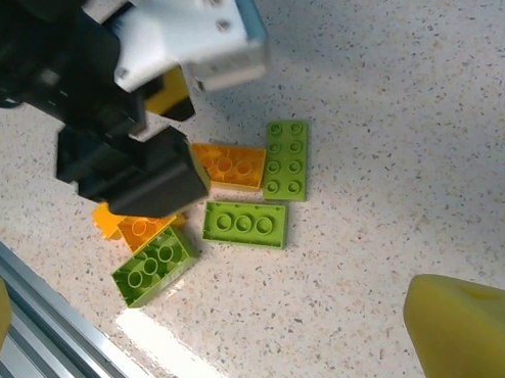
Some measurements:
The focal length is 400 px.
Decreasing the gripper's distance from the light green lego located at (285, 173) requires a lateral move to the right.
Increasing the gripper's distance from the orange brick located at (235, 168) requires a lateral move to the left.
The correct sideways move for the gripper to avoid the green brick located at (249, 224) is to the left.
